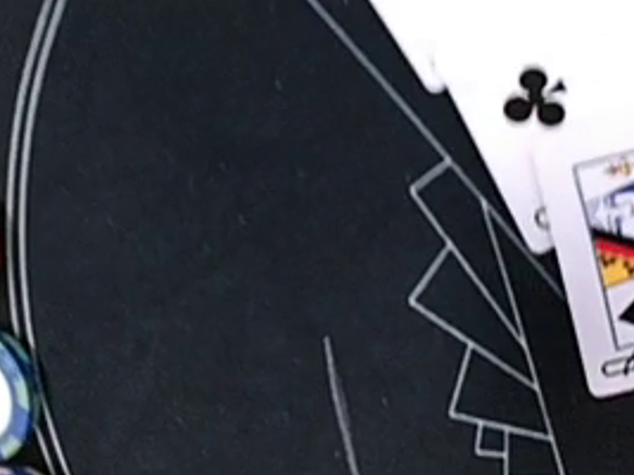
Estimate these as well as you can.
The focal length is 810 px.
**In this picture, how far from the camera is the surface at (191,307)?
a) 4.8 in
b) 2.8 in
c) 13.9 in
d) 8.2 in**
d

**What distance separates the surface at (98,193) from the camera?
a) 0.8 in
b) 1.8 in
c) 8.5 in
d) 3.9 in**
c

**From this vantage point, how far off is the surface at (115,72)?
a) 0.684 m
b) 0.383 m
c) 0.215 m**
c

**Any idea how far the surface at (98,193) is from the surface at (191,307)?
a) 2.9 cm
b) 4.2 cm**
b

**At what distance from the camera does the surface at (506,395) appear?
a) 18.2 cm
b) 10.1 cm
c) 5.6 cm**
a

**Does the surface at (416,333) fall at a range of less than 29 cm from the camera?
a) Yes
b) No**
a

